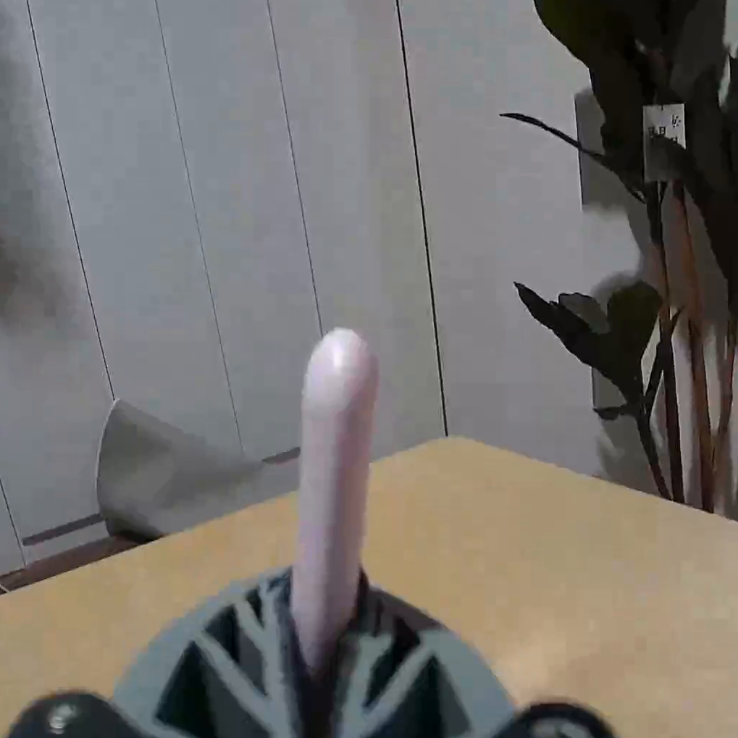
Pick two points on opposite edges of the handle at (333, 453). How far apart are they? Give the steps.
Real size ≈ 4.9 cm
Opposite edges: (314, 675), (345, 328)
Size in the image = sqrt((345 - 314)^2 + (675 - 328)^2) = 348 px
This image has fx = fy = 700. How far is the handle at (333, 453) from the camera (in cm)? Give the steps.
Distance from the camera = focal length * real size / size in the image = 700 * 4.9 / 348 = 9.9 cm
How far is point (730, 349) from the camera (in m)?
1.217
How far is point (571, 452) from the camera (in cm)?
196.7
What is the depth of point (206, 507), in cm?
221.9
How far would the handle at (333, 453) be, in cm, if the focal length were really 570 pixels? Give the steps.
Distance from the camera = focal length * real size / size in the image = 570 * 4.9 / 348 = 8.0 cm
